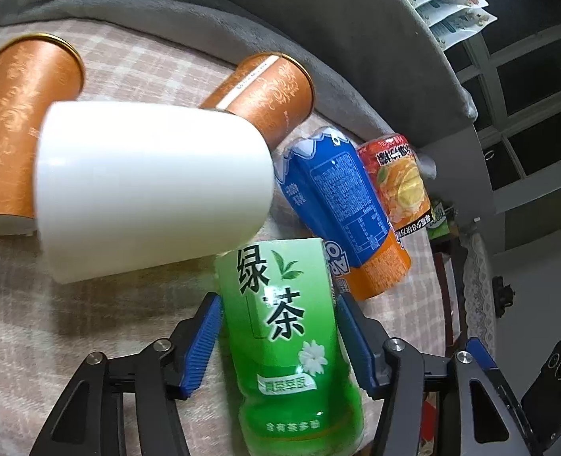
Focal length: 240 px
For my depth test, please say which of pixel (158, 344) and pixel (311, 99) is the farther object. Answer in a sentence. Between pixel (311, 99) and pixel (158, 344), the one that lies farther from the camera is pixel (311, 99).
Pixel (290, 151) nearer to the lens than pixel (464, 336)? Answer yes or no. Yes.
Estimate the real-world distance between pixel (290, 151) and pixel (226, 118). Use inches. Answer in a sentence. Between pixel (290, 151) and pixel (226, 118), the distance is 2.7 in.
Can you estimate how far pixel (158, 344) is from pixel (311, 99)? Use inches. Answer in a sentence. From pixel (311, 99) to pixel (158, 344) it is 7.2 in.
From the camera, how far is pixel (383, 301)? Use inches. Answer in a sentence. From where the picture was taken, pixel (383, 301) is about 9.4 in away.
At what distance from the camera does pixel (175, 344) appear? Use inches. Answer in a sentence. Measured from the camera, pixel (175, 344) is 3.0 in away.
Say the depth of pixel (226, 118). Use inches. Answer in a sentence. Seen from the camera, pixel (226, 118) lies at a depth of 3.9 in.
Using depth, how far is pixel (175, 344) from pixel (383, 301)? Use inches. Answer in a sentence. The distance of pixel (175, 344) from pixel (383, 301) is about 8.9 in.
